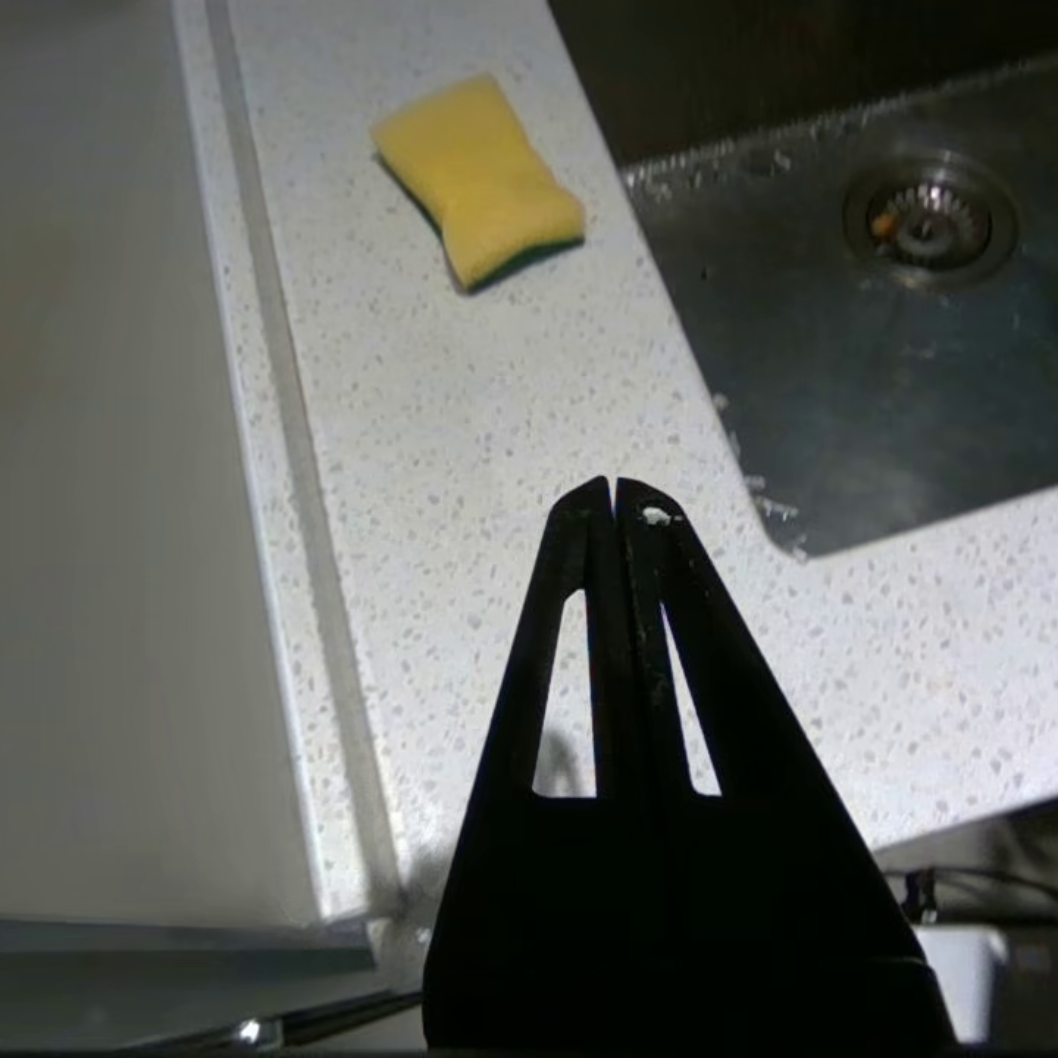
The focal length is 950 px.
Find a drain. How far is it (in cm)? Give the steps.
Position in the image: (930, 225)
Edges: (845, 227), (1013, 212)
Size in pixels = √((1013 − 845)² + (227 − 212)²) = 169 px
Actual size ≈ 11.6 cm
Distance = focal length × actual size ÷ size in pixels = 950 × 11.6 ÷ 169 = 65.2 cm
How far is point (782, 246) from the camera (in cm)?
67.9
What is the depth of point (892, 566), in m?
0.338
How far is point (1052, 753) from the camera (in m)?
0.309
